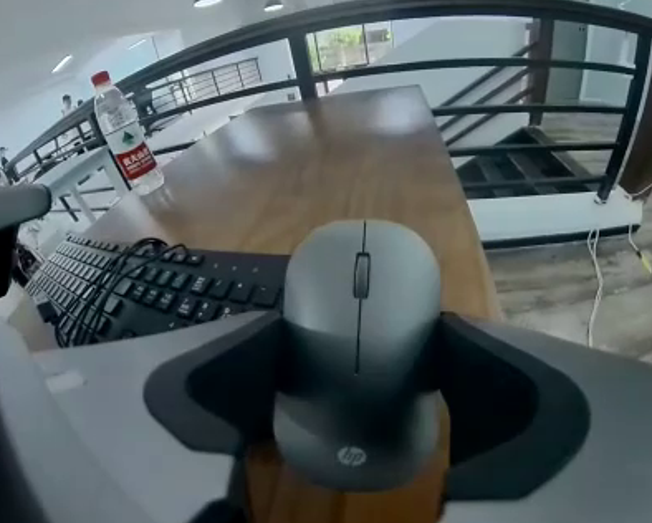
The spot at pixel (247, 292) vs the spot at pixel (566, 245), which is nearer the lens?
The spot at pixel (247, 292)
What is the depth value of the spot at pixel (421, 207)?
Approx. 0.230 metres
Is the spot at pixel (232, 171) more than 0.2 metres from where the picture was taken? Return a boolean.
True
Find the distance between the spot at pixel (371, 419) and the camera.
Approx. 0.084 metres
